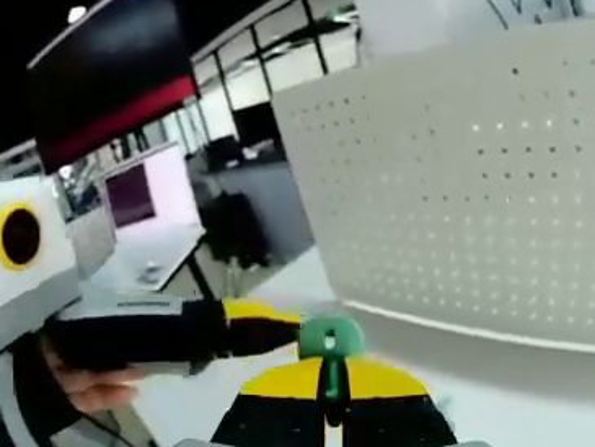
(1) Which is nearest the camera out of the green hook assembly located at (330,341) and the point at (194,402)?
Solution: It's the green hook assembly located at (330,341).
(2) Which is nearest the camera out of the point at (581,219) and the point at (127,274)?
Solution: It's the point at (581,219).
(3) Which is nearest the camera out of the point at (261,18) and the point at (432,33)?
Solution: It's the point at (432,33).
